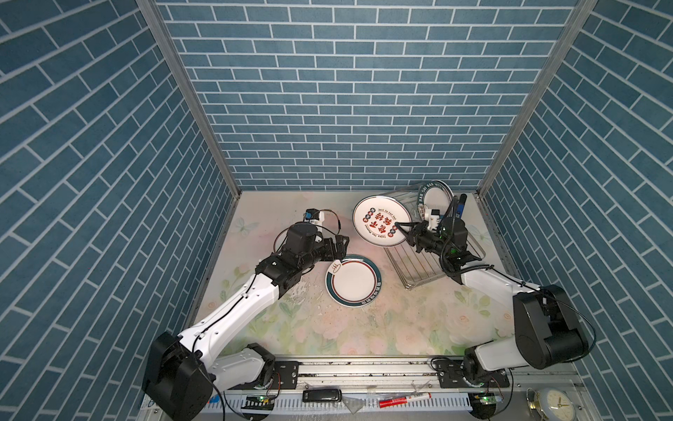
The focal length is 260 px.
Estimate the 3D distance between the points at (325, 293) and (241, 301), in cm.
44.7
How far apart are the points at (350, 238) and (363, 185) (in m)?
0.516
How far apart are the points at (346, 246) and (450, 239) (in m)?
0.283
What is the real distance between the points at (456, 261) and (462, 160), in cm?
61.1
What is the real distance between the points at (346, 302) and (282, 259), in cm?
36.0
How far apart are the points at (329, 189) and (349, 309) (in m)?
0.605
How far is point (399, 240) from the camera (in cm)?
82.7
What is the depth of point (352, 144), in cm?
107.5
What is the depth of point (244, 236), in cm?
107.5
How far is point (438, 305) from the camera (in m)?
0.895
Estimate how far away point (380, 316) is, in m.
0.866
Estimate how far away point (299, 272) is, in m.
0.584
